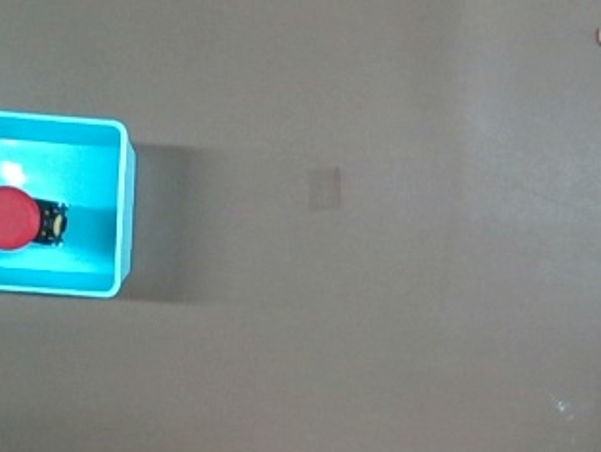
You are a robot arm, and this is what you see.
> How much larger is the depth of pixel (337, 389) than that of the box at (8, 115)?
(A) 15.2 centimeters
(B) 7.7 centimeters
B
> depth from camera for pixel (511, 336)
(A) 54.8 centimeters
(B) 37.6 centimeters
(C) 25.8 centimeters
A
> Which would the camera see as farther away: the button at (8, 217) or pixel (267, 10)?
(A) pixel (267, 10)
(B) the button at (8, 217)
A
> If you measured straight from the box at (8, 115) to the button at (8, 217) with a ruler, what would you get?
(A) 13.7 centimeters
(B) 9.2 centimeters
(C) 6.2 centimeters
C
> Need depth of pixel (318, 48) from the camera.
(A) 13.2 centimeters
(B) 26.8 centimeters
(C) 54.4 centimeters
(D) 110.6 centimeters
C
